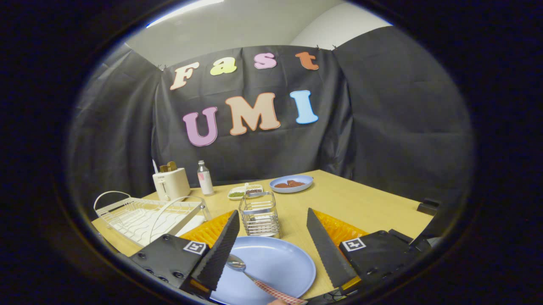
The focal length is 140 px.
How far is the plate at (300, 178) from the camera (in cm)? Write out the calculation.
Physical span ≈ 20.0 cm
Edge pixels: (270, 186), (312, 181)
Apparent span = √((312 - 270)² + (186 - 181)²) = 42 px
Distance = focal length · physical span / apparent span = 140 · 20.0 / 42 = 66.7 cm
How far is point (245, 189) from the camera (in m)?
0.628
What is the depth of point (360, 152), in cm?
92.2
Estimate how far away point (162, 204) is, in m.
0.443
